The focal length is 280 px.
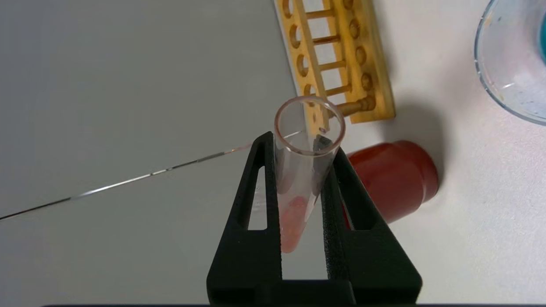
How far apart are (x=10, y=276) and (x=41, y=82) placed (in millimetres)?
262

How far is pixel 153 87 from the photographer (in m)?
0.419

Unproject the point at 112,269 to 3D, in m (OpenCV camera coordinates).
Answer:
(-0.238, 0.173, 0.414)

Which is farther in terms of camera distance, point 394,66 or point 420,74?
point 394,66

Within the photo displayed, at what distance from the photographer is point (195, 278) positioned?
1.497 ft

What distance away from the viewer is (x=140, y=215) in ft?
1.390

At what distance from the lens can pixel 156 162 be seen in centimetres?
42.7

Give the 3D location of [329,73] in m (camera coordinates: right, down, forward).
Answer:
(0.078, -0.111, 0.392)

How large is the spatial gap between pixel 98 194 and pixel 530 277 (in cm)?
49.3

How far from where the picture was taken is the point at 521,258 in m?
0.229

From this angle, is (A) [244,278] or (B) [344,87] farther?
(B) [344,87]

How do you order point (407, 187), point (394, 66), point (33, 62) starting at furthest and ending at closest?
point (33, 62) → point (394, 66) → point (407, 187)

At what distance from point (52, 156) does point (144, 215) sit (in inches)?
5.79

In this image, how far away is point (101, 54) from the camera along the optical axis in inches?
15.50

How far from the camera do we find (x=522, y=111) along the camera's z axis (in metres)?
0.167

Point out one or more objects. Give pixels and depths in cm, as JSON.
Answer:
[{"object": "tube", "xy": [300, 173], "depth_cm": 10.4}]

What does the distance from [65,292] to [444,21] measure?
55.5cm

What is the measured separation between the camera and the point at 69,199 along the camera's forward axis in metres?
0.392
